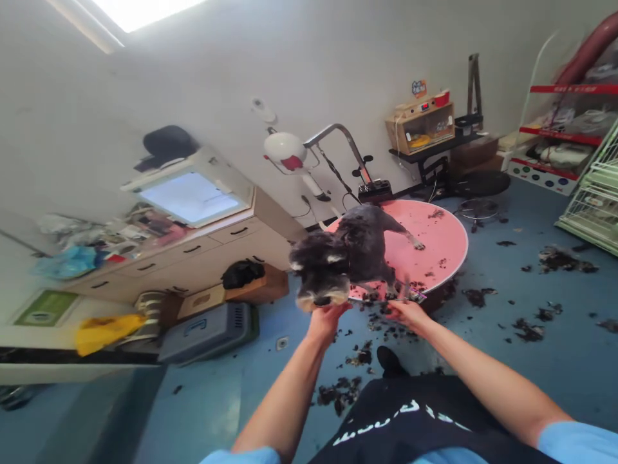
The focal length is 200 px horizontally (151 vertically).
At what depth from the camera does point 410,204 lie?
0.94 metres

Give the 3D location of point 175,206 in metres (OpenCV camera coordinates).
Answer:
(-1.075, -0.287, 2.075)

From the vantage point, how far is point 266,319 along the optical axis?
1.94m

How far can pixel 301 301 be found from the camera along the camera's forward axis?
35.6 cm

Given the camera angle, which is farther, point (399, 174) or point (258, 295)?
point (258, 295)

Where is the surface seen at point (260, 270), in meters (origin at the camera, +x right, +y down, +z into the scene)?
(-0.392, 0.442, 1.926)

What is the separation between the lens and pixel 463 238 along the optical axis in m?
0.68

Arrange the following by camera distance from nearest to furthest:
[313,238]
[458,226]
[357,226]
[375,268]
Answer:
1. [313,238]
2. [375,268]
3. [357,226]
4. [458,226]

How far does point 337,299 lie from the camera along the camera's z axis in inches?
13.35

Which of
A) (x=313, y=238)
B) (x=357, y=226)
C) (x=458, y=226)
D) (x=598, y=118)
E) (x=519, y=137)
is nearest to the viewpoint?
(x=313, y=238)

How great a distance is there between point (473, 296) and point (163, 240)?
93.46 inches

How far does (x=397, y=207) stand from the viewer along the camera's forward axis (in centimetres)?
99.0

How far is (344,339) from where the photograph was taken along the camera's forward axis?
1389 millimetres

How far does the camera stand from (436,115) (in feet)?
4.04

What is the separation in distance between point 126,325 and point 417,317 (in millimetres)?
2893

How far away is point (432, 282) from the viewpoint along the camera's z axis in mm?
636

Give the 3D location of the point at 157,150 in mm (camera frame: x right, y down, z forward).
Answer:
(-909, -683, 1586)

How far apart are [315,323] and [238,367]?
78.54 inches

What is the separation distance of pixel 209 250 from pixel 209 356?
1186 mm

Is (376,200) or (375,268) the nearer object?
(375,268)

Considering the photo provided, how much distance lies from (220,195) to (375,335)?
1.99 m

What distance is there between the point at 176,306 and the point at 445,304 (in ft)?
8.36

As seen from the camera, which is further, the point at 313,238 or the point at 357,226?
the point at 357,226
